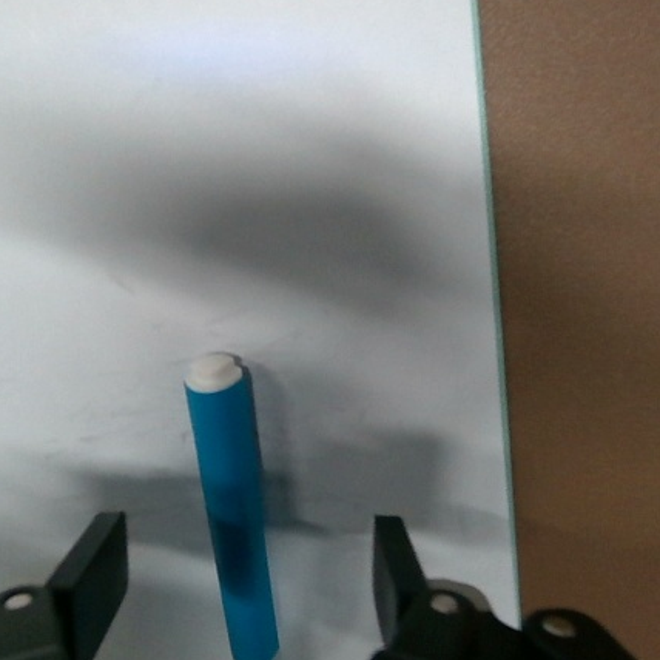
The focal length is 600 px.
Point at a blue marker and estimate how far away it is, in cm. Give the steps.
Position in the image: (225, 511)
Edges: (211, 528), (265, 519)
Apparent span = sqrt((265 - 211)^2 + (528 - 519)^2) = 55 px
True span: about 1.6 cm
Depth = focal length * true span / apparent span = 600 * 1.6 / 55 = 17.5 cm
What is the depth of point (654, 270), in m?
0.15
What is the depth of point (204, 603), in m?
0.19
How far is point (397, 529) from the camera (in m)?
0.14
